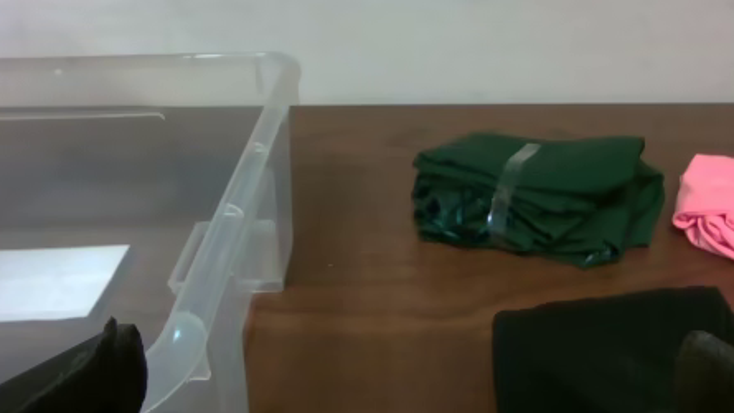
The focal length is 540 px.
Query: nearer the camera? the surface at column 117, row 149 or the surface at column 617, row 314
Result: the surface at column 617, row 314
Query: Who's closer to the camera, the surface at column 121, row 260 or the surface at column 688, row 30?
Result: the surface at column 121, row 260
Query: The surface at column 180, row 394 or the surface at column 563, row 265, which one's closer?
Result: the surface at column 180, row 394
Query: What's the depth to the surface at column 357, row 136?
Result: approx. 21.6 inches
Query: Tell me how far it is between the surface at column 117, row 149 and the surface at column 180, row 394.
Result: approx. 10.8 inches
